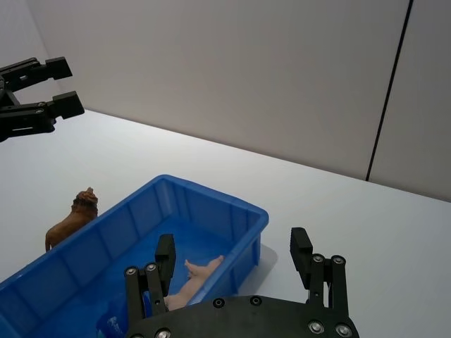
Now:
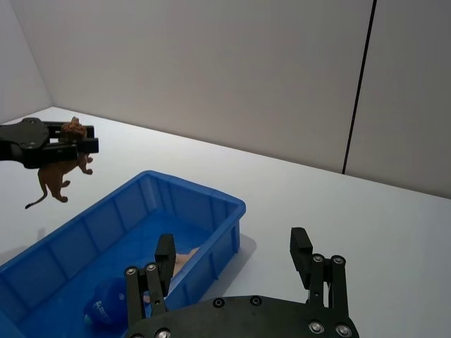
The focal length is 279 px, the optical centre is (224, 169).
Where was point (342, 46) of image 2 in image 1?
[373, 45]
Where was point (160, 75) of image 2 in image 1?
[175, 74]
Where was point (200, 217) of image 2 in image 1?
[218, 226]
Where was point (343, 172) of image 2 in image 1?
[367, 179]
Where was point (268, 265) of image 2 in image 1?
[291, 280]
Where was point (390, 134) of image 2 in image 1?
[421, 141]
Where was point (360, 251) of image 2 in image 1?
[390, 266]
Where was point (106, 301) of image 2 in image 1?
[120, 315]
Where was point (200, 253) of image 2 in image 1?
[222, 267]
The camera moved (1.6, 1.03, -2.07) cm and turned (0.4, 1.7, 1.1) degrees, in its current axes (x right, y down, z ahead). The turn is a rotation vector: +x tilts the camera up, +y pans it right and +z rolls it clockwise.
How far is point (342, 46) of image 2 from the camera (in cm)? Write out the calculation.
Match in image 1: (373, 45)
Lens distortion: small
Corrected for the turn = (373, 45) rotated by (-0.4, -1.7, -1.1) degrees = (360, 46)
Parallax in x = 360 - 342 = 18 px
Pixels from centre = 360 - 224 = 136 px
Depth = (focal length × move right - pixels from centre × move ahead) / parallax = (279 × 1.6 - 136 × (-2.07)) / 18 = (446.4 - (-281.52)) / 18 = 727.92 / 18 = 40.4 cm
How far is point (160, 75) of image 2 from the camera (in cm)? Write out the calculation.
Match in image 1: (175, 74)
Lens distortion: small
Corrected for the turn = (175, 74) rotated by (-0.4, -1.7, -1.1) degrees = (165, 77)
Parallax in x = 165 - 160 = 5 px, too small to triangulate
Depth ≈ 62.3 cm
